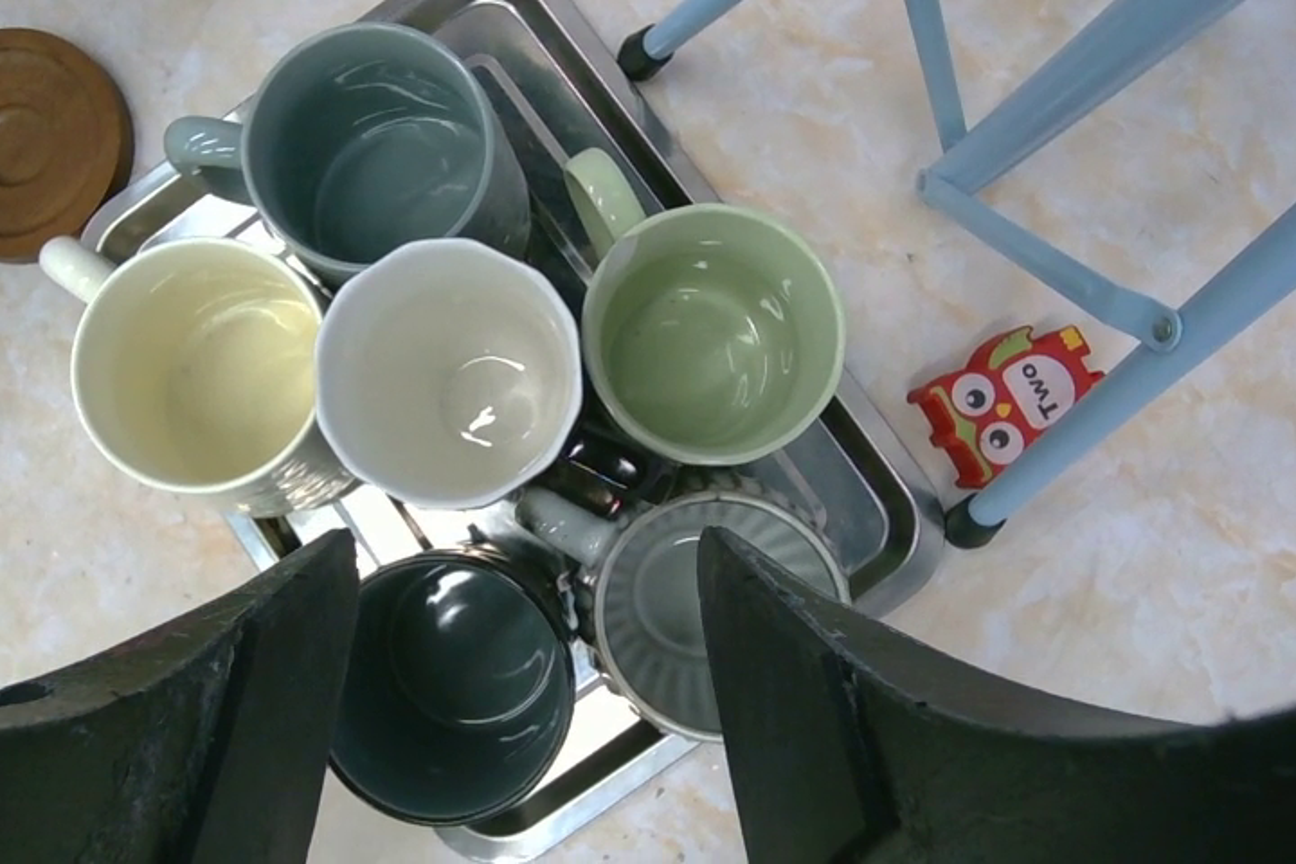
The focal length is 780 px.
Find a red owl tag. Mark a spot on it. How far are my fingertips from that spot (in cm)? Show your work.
Where the fingertips would meet: at (527, 545), depth ≈ 14.9 cm
Red owl tag: at (994, 404), depth ≈ 32.0 cm
Forward = object depth - fingertip depth = 32.0 - 14.9 = 17.1 cm
Right of the fingertips ≈ 18.9 cm
Down from the fingertips ≈ -3.4 cm
Straight-line distance = sqrt(forward^2 + right^2 + down^2) = sqrt(17.1^2 + 18.9^2 + (-3.4)^2) = 25.7 cm
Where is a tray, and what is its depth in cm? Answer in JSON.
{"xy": [571, 107], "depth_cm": 35.5}
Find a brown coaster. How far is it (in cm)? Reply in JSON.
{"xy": [15, 148], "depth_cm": 36.4}
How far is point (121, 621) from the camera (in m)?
0.356
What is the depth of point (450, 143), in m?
0.346
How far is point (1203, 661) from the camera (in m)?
0.328
